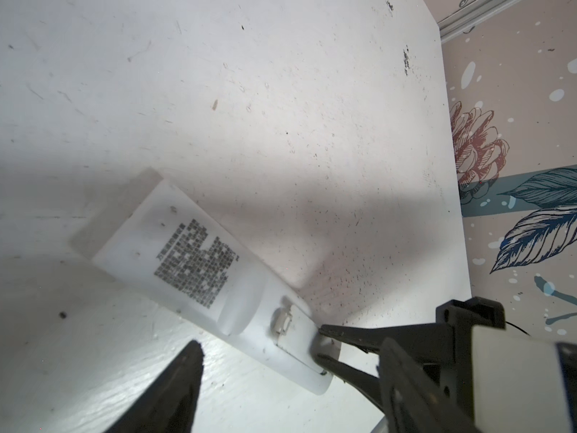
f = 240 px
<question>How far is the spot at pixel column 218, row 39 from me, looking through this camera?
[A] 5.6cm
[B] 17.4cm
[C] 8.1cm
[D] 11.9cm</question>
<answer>B</answer>
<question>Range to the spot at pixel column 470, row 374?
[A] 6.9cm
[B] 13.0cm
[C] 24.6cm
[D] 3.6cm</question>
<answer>B</answer>
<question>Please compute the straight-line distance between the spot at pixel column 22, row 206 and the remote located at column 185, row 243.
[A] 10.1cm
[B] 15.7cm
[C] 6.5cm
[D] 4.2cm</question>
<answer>C</answer>
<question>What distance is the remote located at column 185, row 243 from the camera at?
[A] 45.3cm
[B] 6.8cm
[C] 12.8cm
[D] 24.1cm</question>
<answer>C</answer>
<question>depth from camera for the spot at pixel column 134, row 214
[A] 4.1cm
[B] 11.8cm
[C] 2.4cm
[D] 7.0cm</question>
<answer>B</answer>
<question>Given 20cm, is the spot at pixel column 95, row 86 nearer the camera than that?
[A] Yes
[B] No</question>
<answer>A</answer>
